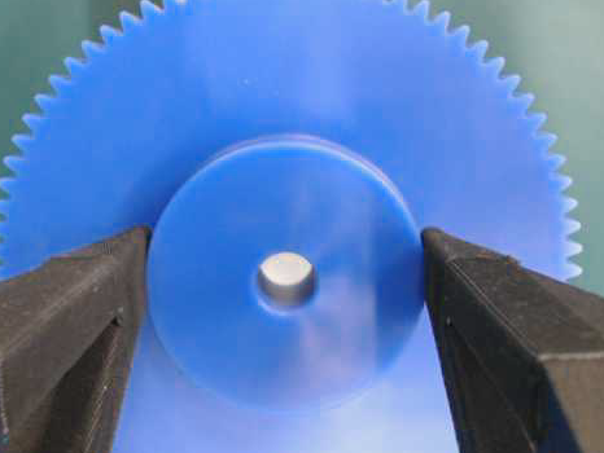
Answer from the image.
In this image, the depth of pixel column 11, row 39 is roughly 31.5 centimeters.
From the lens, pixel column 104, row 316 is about 14.0 centimeters away.
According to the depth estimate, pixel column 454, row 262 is 13.9 centimeters from the camera.
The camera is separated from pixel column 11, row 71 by 31.1 centimeters.
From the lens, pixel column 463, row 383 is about 13.9 centimeters away.
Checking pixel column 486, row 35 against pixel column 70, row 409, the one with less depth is pixel column 70, row 409.
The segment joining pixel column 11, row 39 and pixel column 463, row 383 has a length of 24.4 centimeters.
